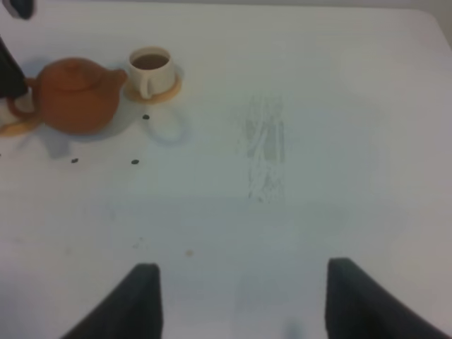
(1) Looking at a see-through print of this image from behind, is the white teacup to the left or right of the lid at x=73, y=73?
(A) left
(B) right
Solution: (A) left
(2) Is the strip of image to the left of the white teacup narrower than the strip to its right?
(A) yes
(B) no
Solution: (A) yes
